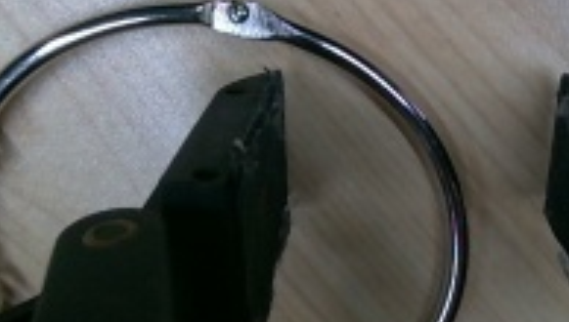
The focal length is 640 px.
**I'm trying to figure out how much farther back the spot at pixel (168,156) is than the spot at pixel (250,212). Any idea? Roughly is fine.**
Just about 42mm.

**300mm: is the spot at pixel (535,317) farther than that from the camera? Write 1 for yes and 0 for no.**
0

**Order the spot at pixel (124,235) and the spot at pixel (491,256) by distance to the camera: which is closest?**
The spot at pixel (124,235) is in front.

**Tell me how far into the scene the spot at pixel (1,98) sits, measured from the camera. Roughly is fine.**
Approximately 113mm.

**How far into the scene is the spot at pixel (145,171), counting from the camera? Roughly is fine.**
118mm.

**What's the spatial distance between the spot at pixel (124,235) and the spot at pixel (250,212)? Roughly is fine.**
Close to 14mm.

